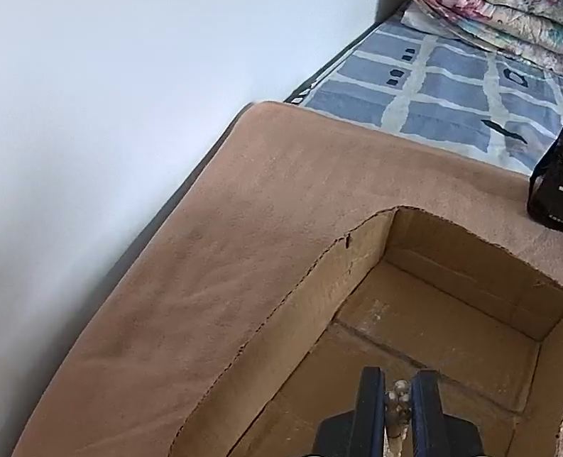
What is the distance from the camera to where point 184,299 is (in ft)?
1.09

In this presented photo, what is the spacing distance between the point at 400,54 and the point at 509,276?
0.67m

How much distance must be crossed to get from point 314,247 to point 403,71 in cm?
52.5

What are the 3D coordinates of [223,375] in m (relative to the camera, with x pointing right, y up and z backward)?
(-0.032, -0.075, -0.218)

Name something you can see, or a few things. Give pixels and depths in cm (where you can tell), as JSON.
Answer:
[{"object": "open cardboard box", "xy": [252, 349], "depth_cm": 23.5}, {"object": "pearl strand", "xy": [394, 427]}]

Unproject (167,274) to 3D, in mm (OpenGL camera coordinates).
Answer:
(-95, -35, -351)

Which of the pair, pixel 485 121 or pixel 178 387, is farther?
pixel 485 121

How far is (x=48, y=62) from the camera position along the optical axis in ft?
0.77

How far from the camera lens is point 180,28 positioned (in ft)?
1.15

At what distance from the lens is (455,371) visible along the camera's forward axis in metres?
0.28

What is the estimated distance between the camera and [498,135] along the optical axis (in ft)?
1.90

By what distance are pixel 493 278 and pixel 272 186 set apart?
0.23 meters

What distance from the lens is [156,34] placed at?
326 millimetres

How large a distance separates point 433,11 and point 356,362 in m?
0.93

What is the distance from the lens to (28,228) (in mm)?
262

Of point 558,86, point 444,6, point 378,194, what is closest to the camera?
point 378,194

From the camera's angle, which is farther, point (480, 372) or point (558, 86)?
point (558, 86)

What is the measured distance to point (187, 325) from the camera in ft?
1.04
